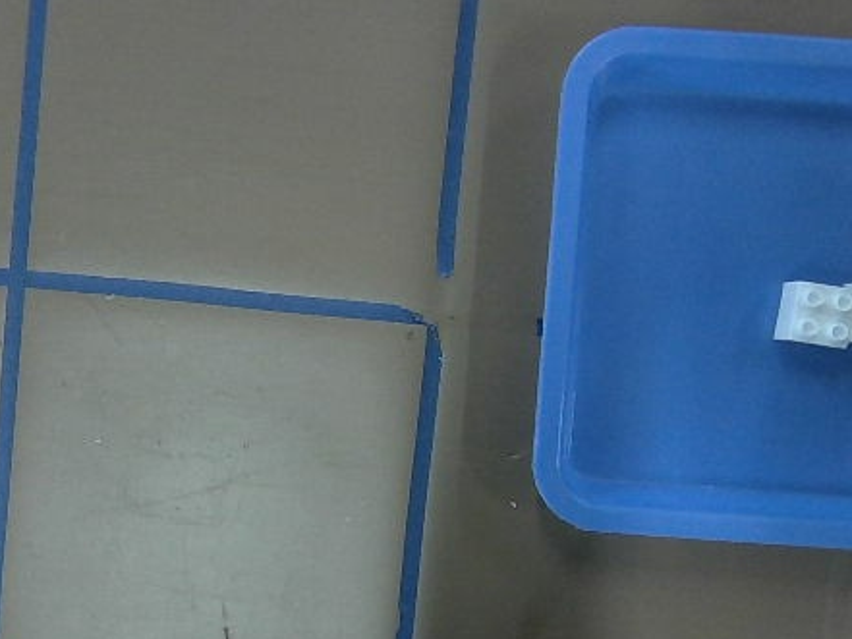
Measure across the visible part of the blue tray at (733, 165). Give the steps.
Actual span: about 26.3 cm
Edges: (754, 542), (786, 37)
Span in the image = sqrt((786 - 754)^2 + (542 - 37)^2) = 506 px
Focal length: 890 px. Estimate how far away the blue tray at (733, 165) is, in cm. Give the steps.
Distance = focal length * actual span / span in the image = 890 * 26.3 / 506 = 46.3 cm
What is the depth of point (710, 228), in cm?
49.5
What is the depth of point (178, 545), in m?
0.517
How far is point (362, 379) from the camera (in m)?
0.508
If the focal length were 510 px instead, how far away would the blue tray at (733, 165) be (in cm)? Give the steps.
Distance = focal length * actual span / span in the image = 510 * 26.3 / 506 = 26.5 cm
